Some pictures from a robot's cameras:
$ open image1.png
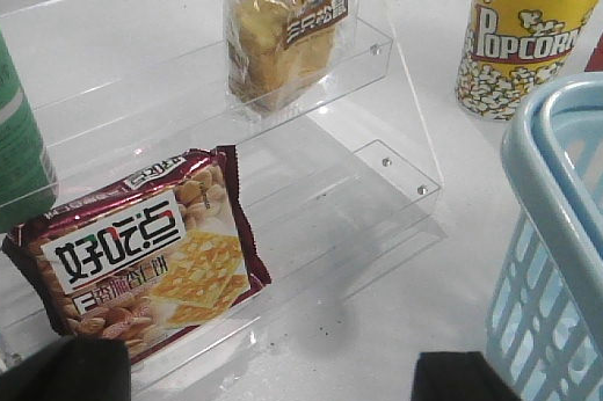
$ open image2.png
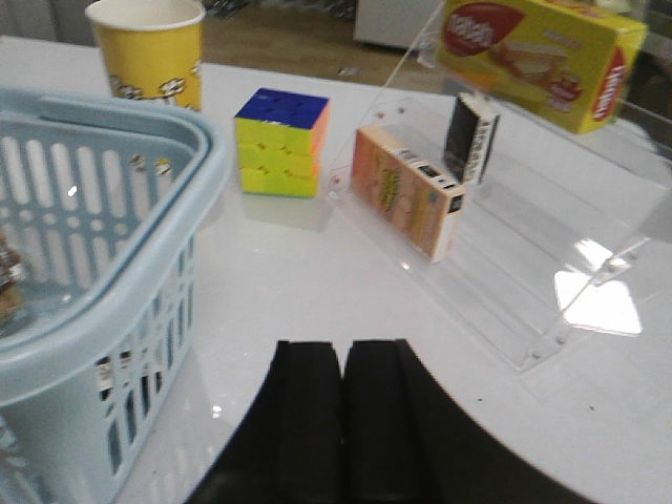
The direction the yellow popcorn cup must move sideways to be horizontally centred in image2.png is right.
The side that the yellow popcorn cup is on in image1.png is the right.
